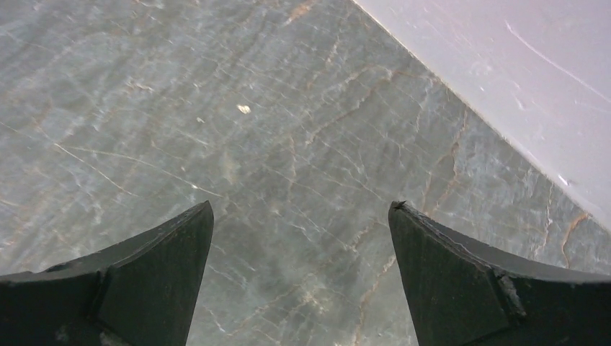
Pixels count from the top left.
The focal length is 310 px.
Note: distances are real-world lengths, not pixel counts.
distance from the spot at (459, 321) to the spot at (74, 256) is roughly 9 inches
Out of the spot at (525, 198) and the spot at (459, 321), closest to the camera is the spot at (459, 321).
Between the spot at (274, 81) and the spot at (59, 228), the greater distance from the camera belongs to the spot at (274, 81).
